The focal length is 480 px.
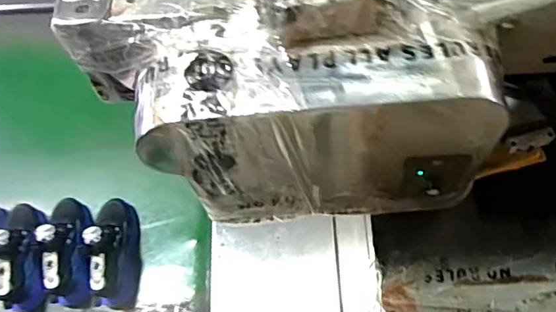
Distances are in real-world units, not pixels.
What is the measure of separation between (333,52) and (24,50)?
44.96 inches

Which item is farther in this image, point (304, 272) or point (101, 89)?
point (304, 272)

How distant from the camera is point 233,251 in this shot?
94.4 cm

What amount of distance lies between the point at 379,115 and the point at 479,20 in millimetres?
230

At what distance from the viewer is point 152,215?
100.6 cm

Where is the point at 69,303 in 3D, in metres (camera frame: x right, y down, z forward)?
(-0.385, 0.275, 0.894)

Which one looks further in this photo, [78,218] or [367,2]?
[78,218]

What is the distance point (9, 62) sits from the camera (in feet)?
4.014

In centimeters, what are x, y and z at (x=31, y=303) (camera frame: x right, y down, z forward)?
(-46.3, 28.1, 91.4)

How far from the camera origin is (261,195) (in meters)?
0.457

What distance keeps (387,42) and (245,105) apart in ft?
0.357

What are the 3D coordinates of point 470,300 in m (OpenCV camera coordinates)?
(0.198, 0.149, 0.476)

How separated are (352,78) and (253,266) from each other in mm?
666

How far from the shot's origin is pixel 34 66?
127.6 centimetres

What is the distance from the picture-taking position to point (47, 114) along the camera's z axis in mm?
1342

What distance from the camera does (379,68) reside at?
0.333m

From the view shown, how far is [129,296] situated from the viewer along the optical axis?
3.061 feet

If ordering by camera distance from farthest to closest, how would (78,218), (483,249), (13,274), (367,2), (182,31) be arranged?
(78,218)
(13,274)
(483,249)
(182,31)
(367,2)

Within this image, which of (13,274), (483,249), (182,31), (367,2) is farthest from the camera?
(13,274)

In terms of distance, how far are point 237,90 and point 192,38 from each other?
2.29 inches

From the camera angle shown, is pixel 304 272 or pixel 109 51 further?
pixel 304 272

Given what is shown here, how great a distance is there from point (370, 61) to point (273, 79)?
0.068 m

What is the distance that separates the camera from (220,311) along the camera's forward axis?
0.895 metres
